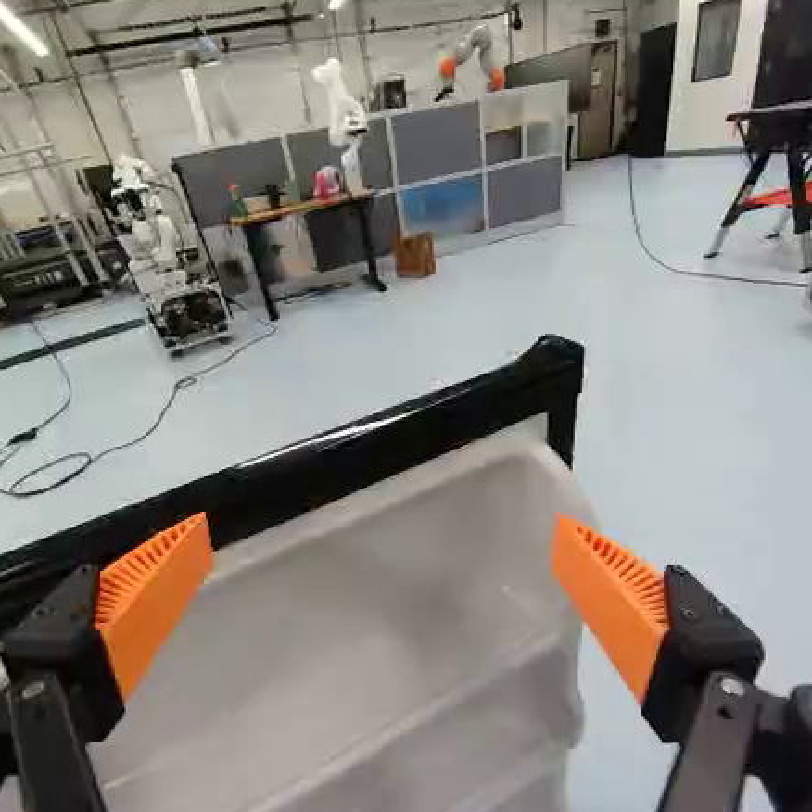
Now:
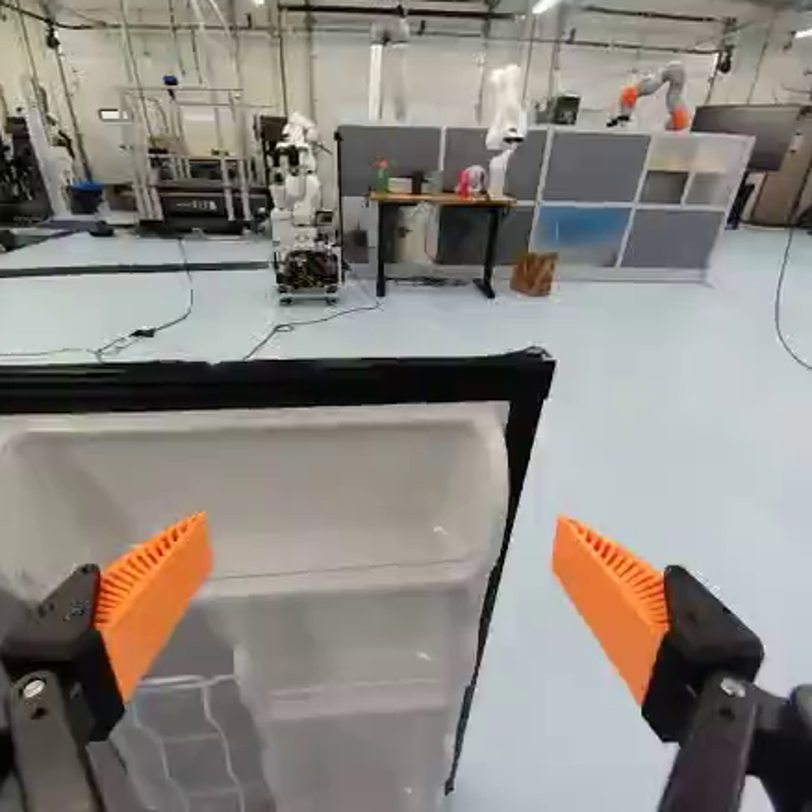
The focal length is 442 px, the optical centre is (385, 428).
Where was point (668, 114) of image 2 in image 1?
[486, 77]
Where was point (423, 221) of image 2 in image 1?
[292, 233]
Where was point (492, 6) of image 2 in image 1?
[289, 10]
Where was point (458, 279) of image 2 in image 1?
[345, 280]
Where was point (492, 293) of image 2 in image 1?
[383, 286]
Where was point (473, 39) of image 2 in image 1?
[280, 46]
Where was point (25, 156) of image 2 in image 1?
out of view
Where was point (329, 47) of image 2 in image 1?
[134, 83]
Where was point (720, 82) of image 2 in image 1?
[516, 39]
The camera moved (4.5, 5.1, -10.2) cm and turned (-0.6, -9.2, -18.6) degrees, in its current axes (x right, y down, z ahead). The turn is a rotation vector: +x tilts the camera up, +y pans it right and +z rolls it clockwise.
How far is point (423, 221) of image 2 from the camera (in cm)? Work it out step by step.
Same point in image 1: (292, 233)
Lens distortion: small
Without the rotation = (292, 233) rotated by (0.6, 9.2, 18.6) degrees = (430, 221)
Disparity in x = 430 − 423 = 7 px, too small to triangulate
Depth ≈ 357.1 cm
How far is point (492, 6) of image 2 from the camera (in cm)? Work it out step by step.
Same point in image 1: (289, 10)
Lens distortion: too large to triangulate
Depth ≈ 611.9 cm
